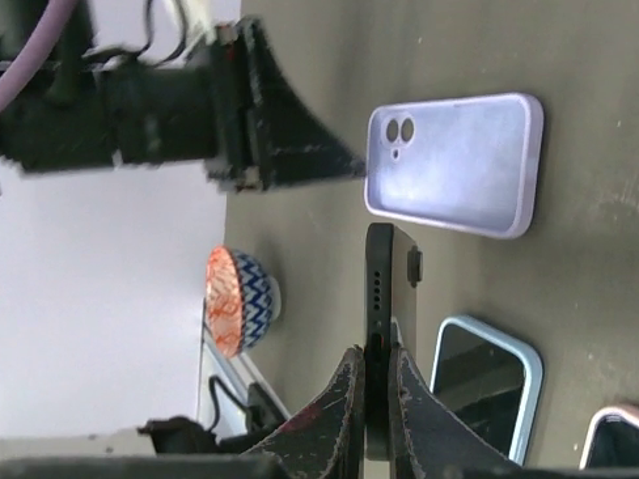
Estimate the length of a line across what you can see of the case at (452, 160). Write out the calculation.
True size: about 7.8 cm
Edges: (445, 227), (459, 99)
Size in pixels = sqrt((459 - 445)^2 + (227 - 99)^2) = 129 px
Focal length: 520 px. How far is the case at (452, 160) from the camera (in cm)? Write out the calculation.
Distance from the camera = focal length * true size / size in pixels = 520 * 7.8 / 129 = 31.4 cm
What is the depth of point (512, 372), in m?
0.281
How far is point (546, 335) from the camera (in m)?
0.274
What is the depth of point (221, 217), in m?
0.714
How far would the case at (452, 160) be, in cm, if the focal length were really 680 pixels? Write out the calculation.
Distance from the camera = focal length * true size / size in pixels = 680 * 7.8 / 129 = 41.1 cm
